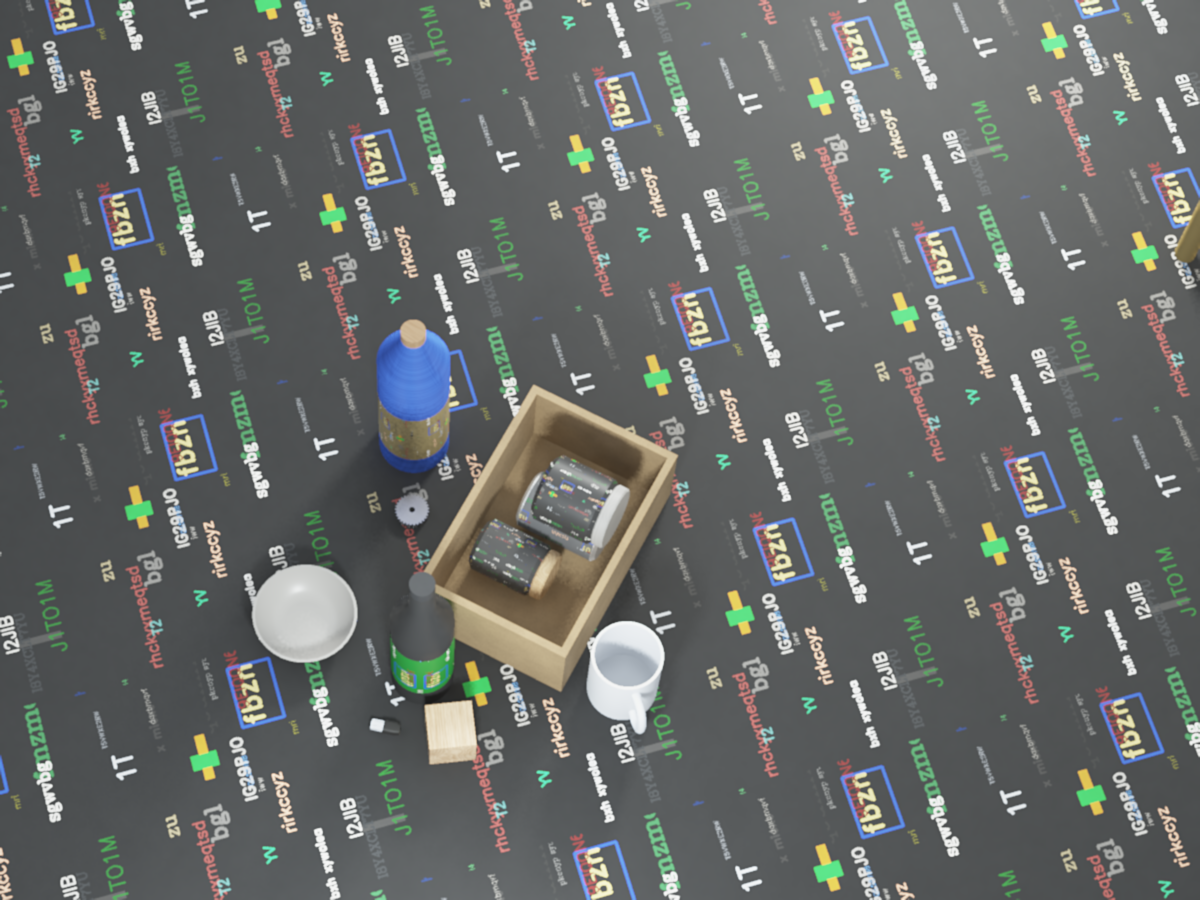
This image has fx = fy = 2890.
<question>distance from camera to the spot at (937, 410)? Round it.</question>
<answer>Somewhere near 3.7 metres.</answer>
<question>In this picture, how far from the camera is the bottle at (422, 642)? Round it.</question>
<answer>Somewhere near 3.3 metres.</answer>
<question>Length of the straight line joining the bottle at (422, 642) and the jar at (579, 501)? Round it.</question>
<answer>Around 0.3 metres, point to point.</answer>
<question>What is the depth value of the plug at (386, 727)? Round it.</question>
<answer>It's 3.5 metres away.</answer>
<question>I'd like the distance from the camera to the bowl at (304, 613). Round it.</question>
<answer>Roughly 3.6 metres from the viewpoint.</answer>
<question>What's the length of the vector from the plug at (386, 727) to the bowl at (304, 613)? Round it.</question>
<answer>0.2 metres or so.</answer>
